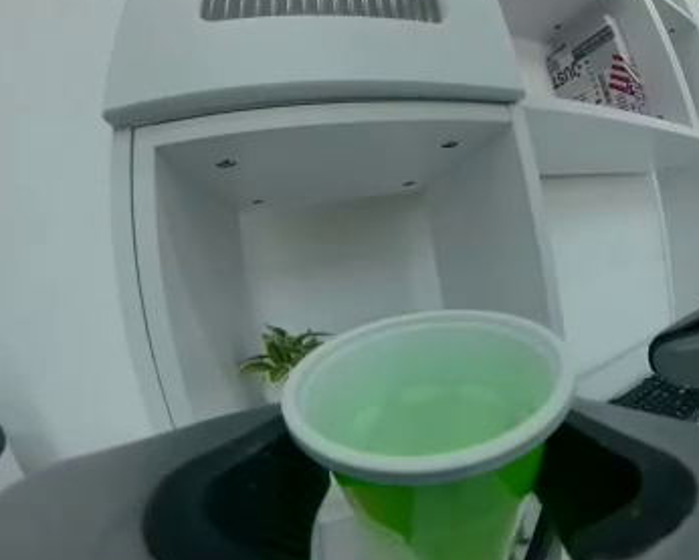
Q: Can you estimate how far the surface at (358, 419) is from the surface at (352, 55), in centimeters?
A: Straight line: 19.8 cm.
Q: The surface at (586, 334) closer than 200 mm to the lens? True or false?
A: false
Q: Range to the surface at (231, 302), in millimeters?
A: It's 299 mm away.
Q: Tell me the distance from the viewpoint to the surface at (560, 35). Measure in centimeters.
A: Estimated at 40.0 cm.
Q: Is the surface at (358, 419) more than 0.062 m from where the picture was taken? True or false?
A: true
